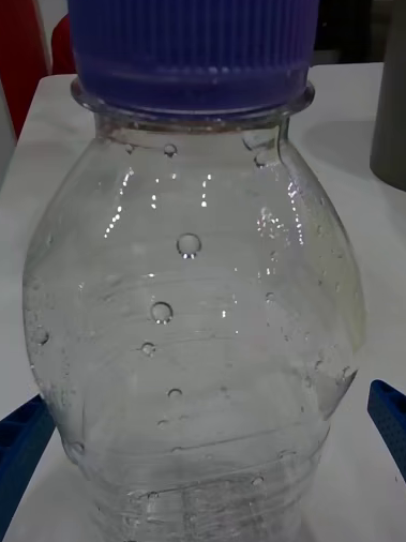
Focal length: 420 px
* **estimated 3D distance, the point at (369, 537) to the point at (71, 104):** 72.3cm
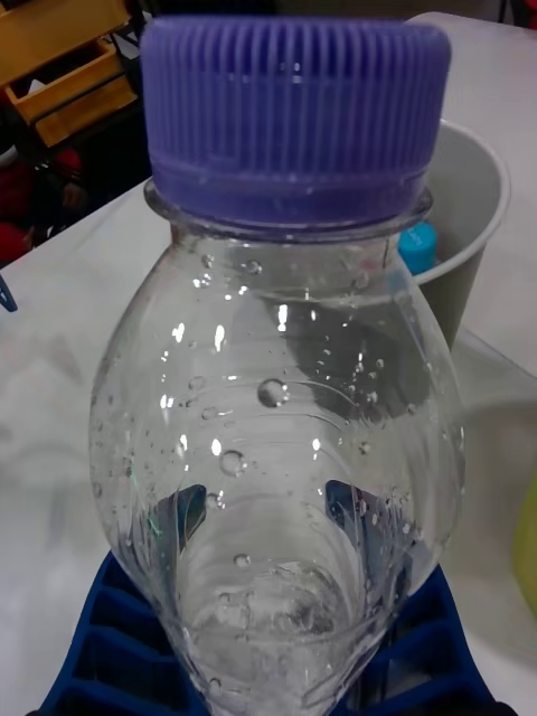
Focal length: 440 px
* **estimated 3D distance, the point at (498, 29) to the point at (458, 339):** 79.6cm
